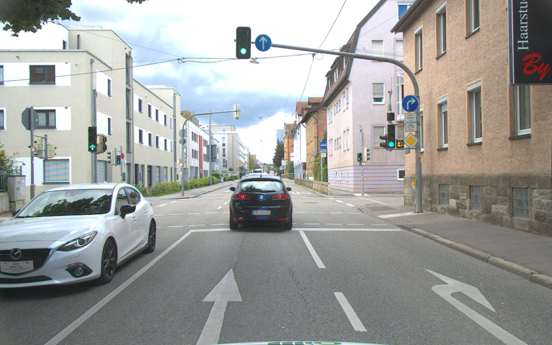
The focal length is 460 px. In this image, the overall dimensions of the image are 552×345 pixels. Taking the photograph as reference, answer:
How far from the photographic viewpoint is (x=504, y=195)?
38.2 ft

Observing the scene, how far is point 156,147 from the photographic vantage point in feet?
167

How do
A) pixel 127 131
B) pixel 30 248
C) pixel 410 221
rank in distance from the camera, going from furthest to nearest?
pixel 127 131 > pixel 410 221 > pixel 30 248

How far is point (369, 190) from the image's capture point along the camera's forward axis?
31857 mm

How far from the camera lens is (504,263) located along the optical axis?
780cm

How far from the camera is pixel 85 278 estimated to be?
6773mm

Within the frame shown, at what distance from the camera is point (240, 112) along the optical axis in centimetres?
3304

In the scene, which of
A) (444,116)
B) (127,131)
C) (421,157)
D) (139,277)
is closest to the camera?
(139,277)

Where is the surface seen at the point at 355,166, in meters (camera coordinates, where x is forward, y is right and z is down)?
(31.87, 5.13, -0.18)

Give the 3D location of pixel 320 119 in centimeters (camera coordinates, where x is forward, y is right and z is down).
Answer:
(5677, 483, -582)

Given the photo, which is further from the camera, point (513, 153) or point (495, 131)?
point (495, 131)

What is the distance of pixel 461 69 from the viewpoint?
14.0m

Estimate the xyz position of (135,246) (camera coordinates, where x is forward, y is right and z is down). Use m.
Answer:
(8.13, -2.54, 1.28)

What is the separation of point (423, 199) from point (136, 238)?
12.1m

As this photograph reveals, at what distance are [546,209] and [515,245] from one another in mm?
1636

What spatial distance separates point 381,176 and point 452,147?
675 inches

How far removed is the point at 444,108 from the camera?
628 inches

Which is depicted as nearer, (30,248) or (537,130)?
(30,248)

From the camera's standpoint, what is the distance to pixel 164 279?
6953 millimetres

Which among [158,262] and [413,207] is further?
[413,207]

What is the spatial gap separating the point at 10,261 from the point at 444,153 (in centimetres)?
1312

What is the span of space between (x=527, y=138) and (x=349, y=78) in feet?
72.2

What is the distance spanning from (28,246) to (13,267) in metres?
0.30
